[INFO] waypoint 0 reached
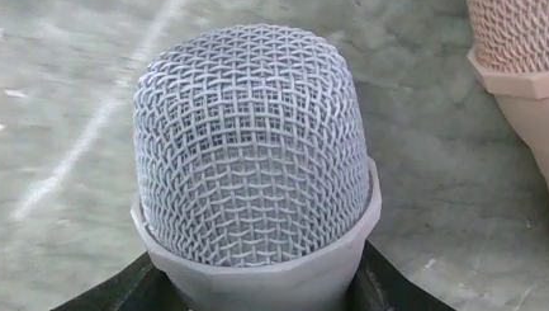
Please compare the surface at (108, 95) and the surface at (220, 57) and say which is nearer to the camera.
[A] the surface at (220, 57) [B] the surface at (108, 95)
A
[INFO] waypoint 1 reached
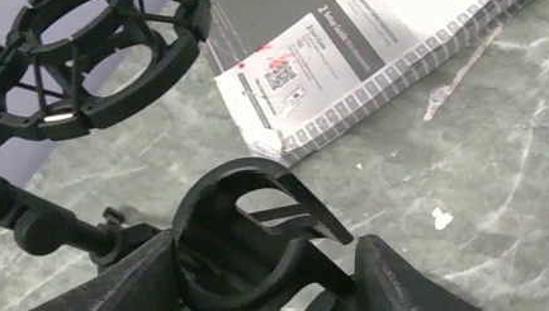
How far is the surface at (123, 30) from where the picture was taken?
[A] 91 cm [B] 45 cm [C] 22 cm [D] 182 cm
C
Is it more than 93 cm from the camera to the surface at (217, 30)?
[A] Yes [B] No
B
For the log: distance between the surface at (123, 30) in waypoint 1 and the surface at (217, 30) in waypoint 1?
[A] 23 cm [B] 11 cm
A
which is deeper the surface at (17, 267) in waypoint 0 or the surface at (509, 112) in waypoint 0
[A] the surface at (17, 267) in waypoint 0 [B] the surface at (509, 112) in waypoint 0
A
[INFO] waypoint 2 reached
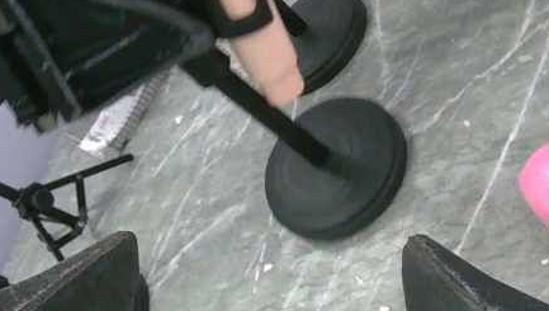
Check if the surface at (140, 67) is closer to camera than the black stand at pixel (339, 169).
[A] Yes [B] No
A
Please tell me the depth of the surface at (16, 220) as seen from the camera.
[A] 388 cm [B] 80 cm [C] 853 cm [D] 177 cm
B
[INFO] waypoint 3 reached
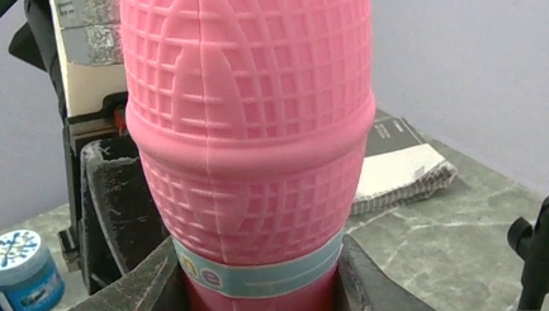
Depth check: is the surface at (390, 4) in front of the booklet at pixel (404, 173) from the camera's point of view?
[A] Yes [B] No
B
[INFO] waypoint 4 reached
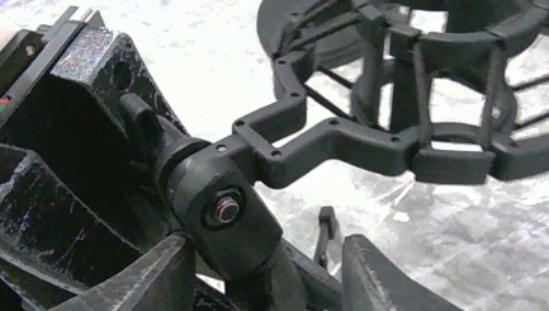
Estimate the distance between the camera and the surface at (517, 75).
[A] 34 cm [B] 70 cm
A
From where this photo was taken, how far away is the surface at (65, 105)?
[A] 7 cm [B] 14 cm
B
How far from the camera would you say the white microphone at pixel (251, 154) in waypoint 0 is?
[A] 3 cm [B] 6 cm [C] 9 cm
C
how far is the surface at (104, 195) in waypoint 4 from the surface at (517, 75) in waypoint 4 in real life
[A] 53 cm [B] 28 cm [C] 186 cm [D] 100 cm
B
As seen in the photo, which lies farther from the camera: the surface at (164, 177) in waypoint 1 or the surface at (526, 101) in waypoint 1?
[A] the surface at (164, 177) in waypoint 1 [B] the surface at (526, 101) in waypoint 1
A
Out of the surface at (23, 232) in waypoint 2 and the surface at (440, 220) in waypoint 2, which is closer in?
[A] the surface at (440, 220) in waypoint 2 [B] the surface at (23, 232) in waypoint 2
A
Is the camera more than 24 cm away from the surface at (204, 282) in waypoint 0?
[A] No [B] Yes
A
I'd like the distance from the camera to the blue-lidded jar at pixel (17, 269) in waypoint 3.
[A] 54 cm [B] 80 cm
A
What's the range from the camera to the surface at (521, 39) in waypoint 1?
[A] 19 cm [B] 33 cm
B
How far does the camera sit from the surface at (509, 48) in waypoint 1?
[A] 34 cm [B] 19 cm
A
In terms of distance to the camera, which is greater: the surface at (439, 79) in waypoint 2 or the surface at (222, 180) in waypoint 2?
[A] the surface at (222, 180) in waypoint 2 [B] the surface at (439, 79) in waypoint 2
A
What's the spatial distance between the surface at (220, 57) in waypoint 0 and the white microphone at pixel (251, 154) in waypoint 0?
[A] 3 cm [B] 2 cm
B
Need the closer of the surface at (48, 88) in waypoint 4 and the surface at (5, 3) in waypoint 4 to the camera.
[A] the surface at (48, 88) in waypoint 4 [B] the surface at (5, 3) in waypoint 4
A
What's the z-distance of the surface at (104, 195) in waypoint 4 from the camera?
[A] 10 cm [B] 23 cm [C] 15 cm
C
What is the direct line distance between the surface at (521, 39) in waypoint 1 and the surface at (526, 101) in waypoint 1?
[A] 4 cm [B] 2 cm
A
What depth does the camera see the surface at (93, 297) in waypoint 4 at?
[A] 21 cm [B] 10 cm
B
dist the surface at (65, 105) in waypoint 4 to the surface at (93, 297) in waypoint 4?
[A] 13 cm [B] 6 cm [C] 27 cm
B
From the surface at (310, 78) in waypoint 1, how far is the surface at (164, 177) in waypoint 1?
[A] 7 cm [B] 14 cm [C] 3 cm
B
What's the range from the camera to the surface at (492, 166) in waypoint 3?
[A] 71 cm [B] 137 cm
A
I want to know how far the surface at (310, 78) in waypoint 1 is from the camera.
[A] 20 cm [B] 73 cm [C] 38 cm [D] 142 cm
C
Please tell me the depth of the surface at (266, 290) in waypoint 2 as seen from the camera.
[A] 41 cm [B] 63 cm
A
